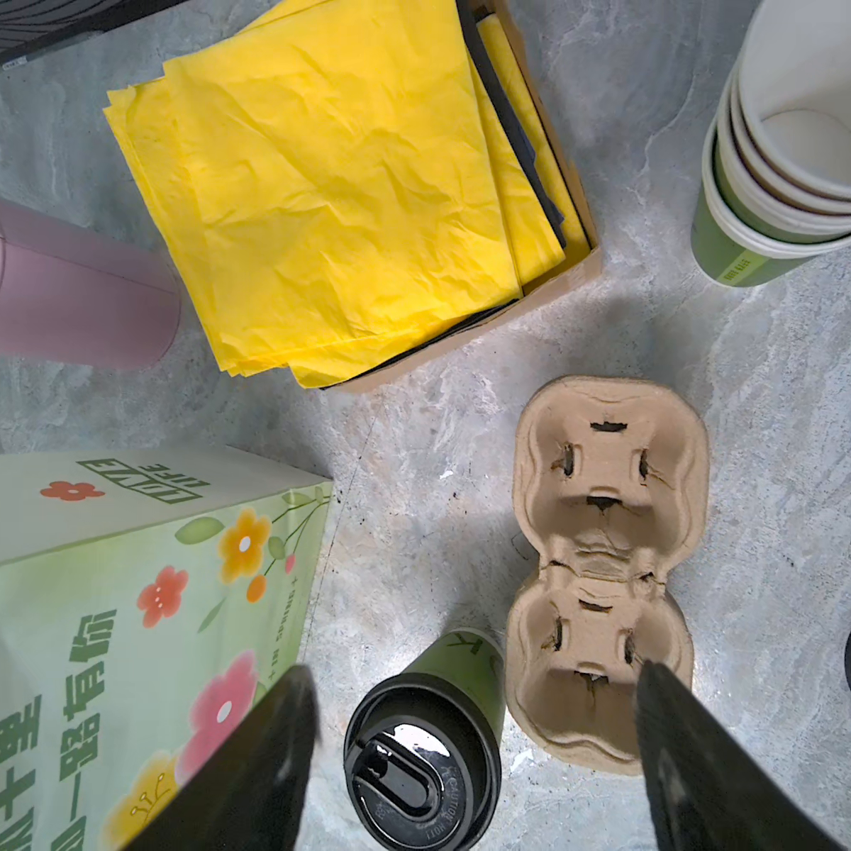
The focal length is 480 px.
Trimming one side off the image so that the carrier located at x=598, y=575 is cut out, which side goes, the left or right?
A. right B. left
A
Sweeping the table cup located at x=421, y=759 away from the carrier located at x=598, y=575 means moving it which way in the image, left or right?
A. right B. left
B
